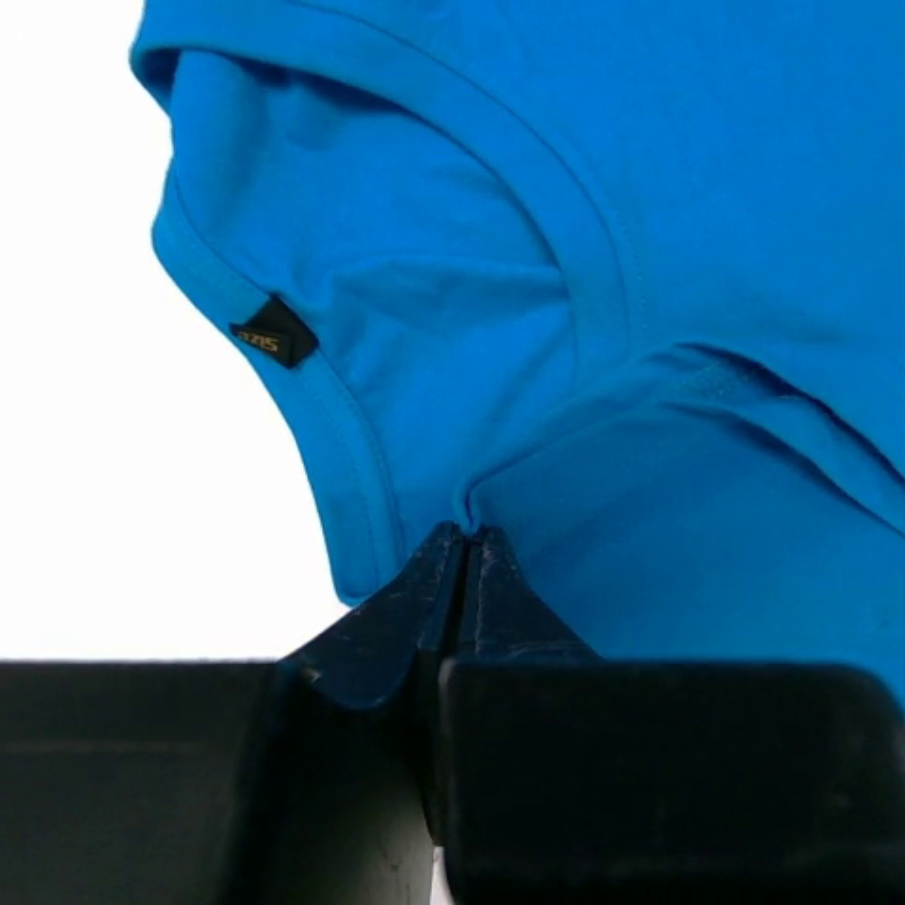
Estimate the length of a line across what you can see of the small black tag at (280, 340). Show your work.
Physical size ≈ 1.6 cm
Edge pixels: (254, 315), (301, 361)
Size in pixels = √((301 − 254)² + (361 − 315)²) = 66 px
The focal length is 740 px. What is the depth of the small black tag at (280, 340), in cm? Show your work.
Distance = focal length × physical size ÷ size in pixels = 740 × 1.6 ÷ 66 = 17.9 cm
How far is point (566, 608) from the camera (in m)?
0.20
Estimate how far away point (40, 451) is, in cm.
22.7
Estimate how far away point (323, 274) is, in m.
0.19
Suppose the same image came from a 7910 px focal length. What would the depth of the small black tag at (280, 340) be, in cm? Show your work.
Distance = focal length × physical size ÷ size in pixels = 7910 × 1.6 ÷ 66 = 191.8 cm
